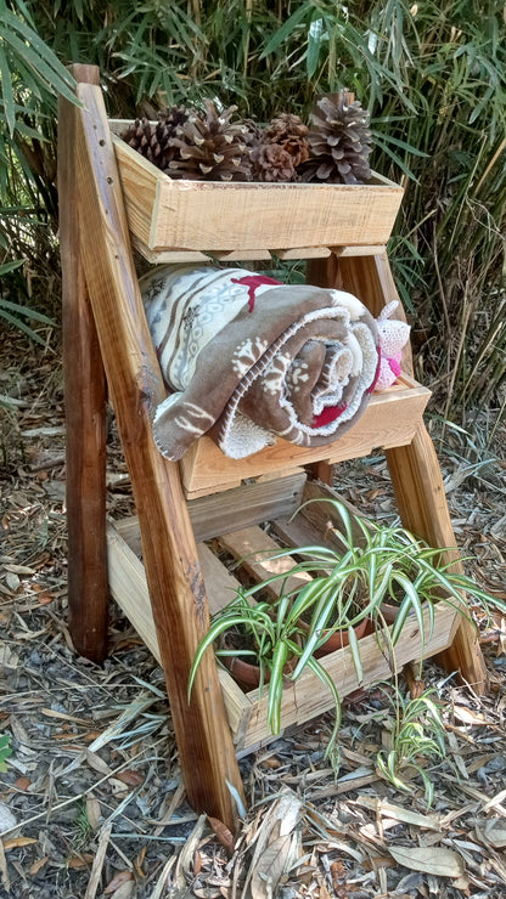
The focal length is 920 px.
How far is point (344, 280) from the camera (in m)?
1.35
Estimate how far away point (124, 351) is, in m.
1.05
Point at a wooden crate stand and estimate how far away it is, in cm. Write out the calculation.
Pixel: (156, 479)
Edge pixels: (95, 72), (229, 825)
Span in pixels = sqrt((229 - 95)**2 + (825 - 72)**2) = 765 px
Physical span ~ 91.0 cm
Distance from the camera = focal length * physical span / span in pixels = 920 * 91.0 / 765 = 109.4 cm
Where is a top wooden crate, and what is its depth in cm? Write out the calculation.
Pixel: (248, 210)
Edge pixels: (124, 198), (394, 220)
Span in pixels = sqrt((394 - 124)**2 + (220 - 198)**2) = 271 px
Physical span ~ 30.1 cm
Distance from the camera = focal length * physical span / span in pixels = 920 * 30.1 / 271 = 102.2 cm
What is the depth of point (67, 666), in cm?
138.1
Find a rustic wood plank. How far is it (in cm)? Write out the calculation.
Pixel: (147, 467)
Edge pixels: (80, 84), (232, 825)
Span in pixels = sqrt((232 - 80)**2 + (825 - 84)**2) = 756 px
Physical span ~ 87.3 cm
Distance from the camera = focal length * physical span / span in pixels = 920 * 87.3 / 756 = 106.2 cm
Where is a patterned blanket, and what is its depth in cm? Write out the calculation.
Pixel: (258, 360)
Edge pixels: (156, 345), (394, 377)
Span in pixels = sqrt((394 - 156)**2 + (377 - 345)**2) = 240 px
Physical span ~ 25.4 cm
Distance from the camera = focal length * physical span / span in pixels = 920 * 25.4 / 240 = 97.4 cm
